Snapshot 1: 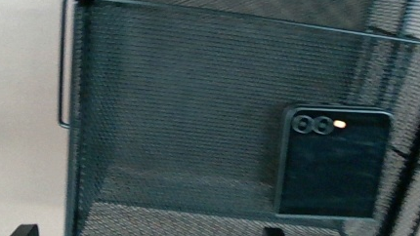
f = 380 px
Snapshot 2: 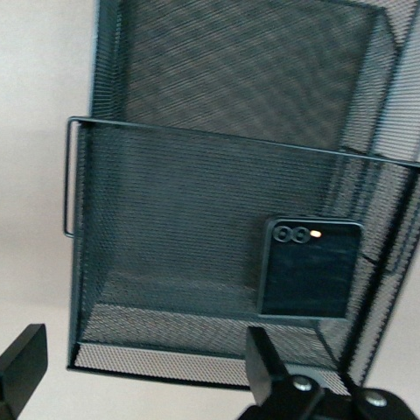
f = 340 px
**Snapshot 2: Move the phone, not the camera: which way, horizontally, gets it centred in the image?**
left

